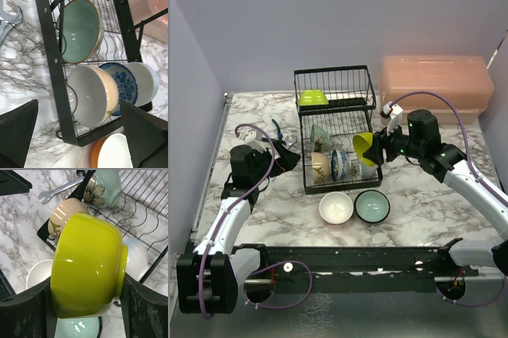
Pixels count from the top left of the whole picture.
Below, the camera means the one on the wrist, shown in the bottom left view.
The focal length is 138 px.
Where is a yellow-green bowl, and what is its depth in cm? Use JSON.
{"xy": [89, 268], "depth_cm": 9.8}
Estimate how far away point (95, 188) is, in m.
0.314
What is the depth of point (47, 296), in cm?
9.2
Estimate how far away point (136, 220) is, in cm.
39.4
